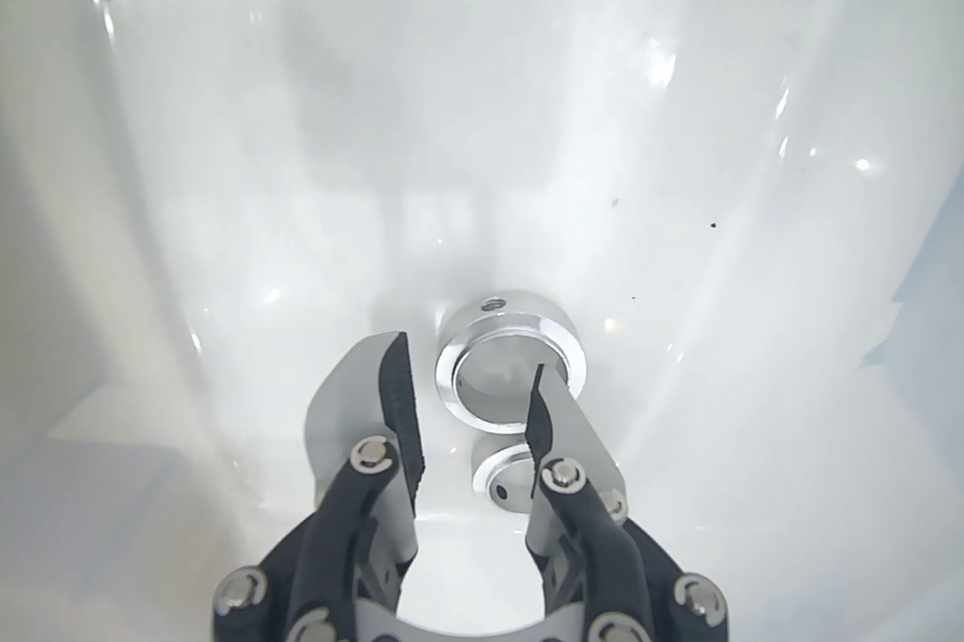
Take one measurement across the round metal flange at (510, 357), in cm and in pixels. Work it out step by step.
Actual size ≈ 4.8 cm
Endpoints: (443, 401), (569, 320)
Size in the image = √((569 - 443)² + (401 - 320)²) = 150 px
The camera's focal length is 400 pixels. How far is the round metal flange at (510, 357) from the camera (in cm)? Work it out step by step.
Distance from the camera = focal length · actual size / size in the image = 400 · 4.8 / 150 = 12.8 cm
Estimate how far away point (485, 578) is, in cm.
23.0
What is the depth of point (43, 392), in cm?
12.2
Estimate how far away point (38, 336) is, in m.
0.119
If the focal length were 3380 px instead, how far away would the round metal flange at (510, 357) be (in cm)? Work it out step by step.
Distance from the camera = focal length · actual size / size in the image = 3380 · 4.8 / 150 = 108.2 cm
